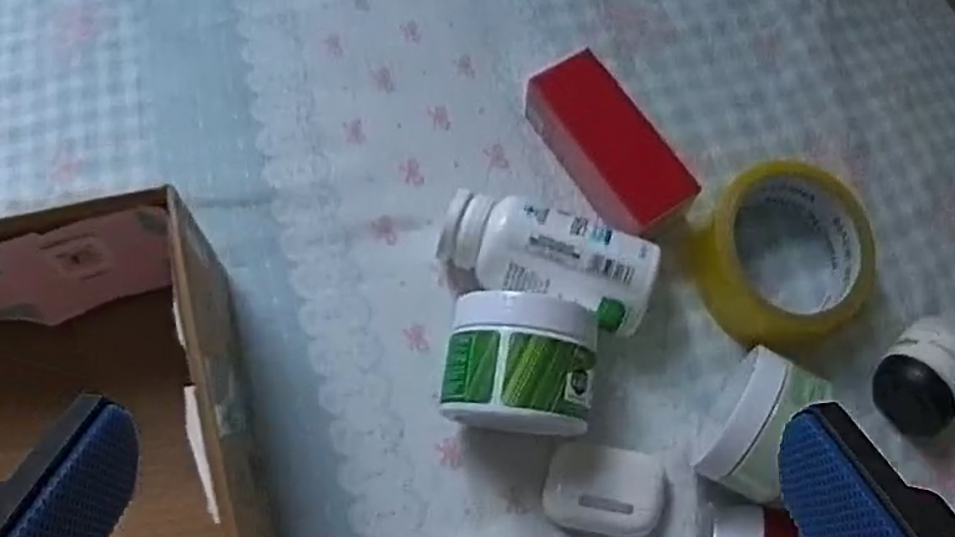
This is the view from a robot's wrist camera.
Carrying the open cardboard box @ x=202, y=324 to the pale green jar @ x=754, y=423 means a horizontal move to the right in the frame.
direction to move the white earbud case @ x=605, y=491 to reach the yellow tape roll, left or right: right
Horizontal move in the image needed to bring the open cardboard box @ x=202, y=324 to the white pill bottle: right.
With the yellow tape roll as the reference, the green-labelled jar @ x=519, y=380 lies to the left in the picture.
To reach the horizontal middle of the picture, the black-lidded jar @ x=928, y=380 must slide left.
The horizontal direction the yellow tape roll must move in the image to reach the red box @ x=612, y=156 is left.
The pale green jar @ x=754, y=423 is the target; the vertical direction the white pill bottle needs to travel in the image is down.
